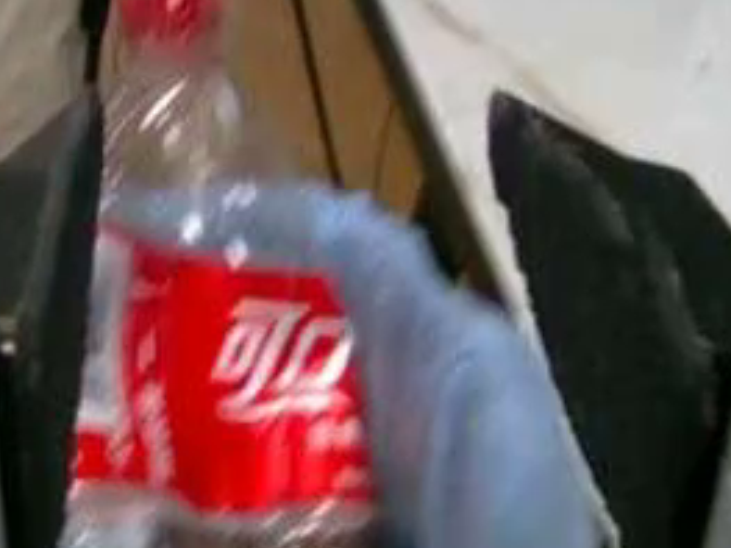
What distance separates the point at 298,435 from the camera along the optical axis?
8.41 inches

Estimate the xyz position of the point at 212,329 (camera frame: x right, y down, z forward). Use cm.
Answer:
(-3.6, 1.0, 21.1)

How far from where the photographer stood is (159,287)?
21.3 cm

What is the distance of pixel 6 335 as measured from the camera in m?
0.085

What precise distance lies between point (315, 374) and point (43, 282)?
12.6 centimetres

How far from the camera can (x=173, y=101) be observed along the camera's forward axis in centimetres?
24.3

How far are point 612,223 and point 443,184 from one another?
321mm

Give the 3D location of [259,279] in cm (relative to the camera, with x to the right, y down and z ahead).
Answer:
(-2.6, 0.1, 22.0)

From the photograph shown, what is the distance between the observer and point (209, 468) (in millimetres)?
206

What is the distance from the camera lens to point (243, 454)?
20.8 centimetres

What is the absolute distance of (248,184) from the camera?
24.6 cm

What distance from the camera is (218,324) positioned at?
0.212 meters

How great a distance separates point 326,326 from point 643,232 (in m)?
0.117

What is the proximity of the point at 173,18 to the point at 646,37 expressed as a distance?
353mm

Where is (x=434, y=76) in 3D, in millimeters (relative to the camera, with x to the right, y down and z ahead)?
(34, -76, 468)

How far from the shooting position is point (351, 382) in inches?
8.54
